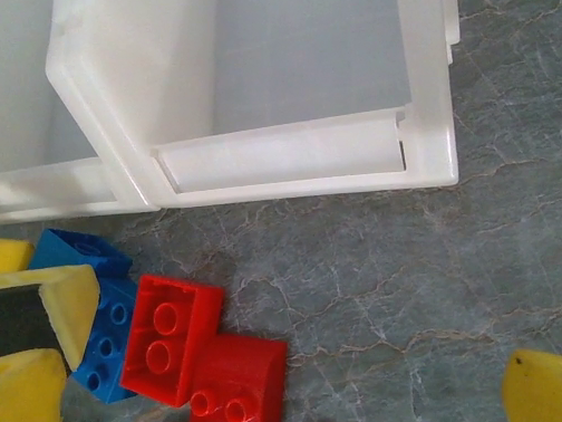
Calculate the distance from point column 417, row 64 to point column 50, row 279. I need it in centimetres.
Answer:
14.0 cm.
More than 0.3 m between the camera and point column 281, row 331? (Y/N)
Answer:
N.
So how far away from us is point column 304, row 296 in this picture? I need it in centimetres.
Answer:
18.1 cm.
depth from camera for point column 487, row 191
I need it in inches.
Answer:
6.2 in.
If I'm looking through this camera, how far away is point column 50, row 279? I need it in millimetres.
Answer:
155 mm.
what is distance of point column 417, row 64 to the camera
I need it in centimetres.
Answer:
11.4 cm.
